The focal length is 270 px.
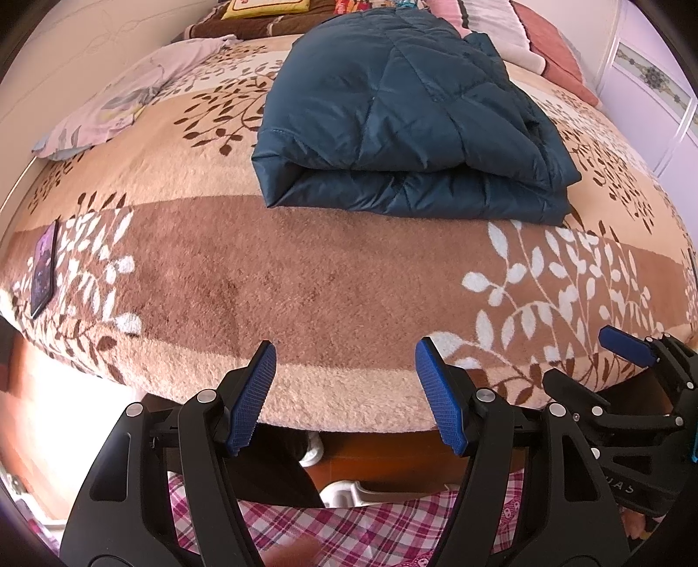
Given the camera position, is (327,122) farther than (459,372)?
Yes

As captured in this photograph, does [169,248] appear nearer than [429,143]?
No

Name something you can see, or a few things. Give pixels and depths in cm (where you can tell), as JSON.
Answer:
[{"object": "fleece blanket", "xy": [306, 279], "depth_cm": 17.9}, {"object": "phone", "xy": [44, 271]}, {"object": "pale floral pillow", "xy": [127, 92]}, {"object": "dark teal quilted jacket", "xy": [393, 122], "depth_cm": 13.1}]

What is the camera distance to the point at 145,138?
0.921 ft

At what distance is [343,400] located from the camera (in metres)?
0.149

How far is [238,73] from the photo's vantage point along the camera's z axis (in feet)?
1.280

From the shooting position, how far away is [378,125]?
13.3 centimetres

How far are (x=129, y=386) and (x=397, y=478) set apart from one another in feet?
1.891

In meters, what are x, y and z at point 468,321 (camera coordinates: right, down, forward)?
(0.086, 0.030, 0.167)

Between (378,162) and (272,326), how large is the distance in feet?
0.399

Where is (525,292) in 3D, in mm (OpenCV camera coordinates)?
(143, 11, 175)

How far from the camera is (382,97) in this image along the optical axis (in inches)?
5.24

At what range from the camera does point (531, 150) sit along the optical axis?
0.132 meters

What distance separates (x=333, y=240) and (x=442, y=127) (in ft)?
0.356

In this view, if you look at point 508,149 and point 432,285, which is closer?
point 508,149

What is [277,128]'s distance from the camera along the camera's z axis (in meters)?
0.135

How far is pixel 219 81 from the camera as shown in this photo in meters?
0.374

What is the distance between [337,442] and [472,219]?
539 millimetres
